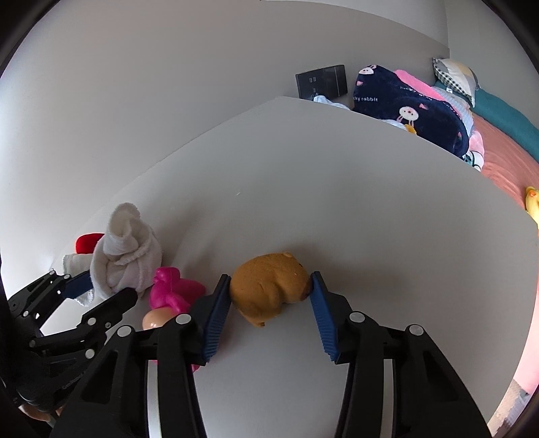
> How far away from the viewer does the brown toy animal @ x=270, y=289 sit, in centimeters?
10.3 cm.
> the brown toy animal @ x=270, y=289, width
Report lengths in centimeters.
4.2 cm.
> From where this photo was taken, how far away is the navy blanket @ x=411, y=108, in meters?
0.296 m.
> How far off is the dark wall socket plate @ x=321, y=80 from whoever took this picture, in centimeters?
37.4 cm.
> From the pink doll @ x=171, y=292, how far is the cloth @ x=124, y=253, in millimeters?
52 mm.
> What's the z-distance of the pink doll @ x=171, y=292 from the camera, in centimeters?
10.7 cm.
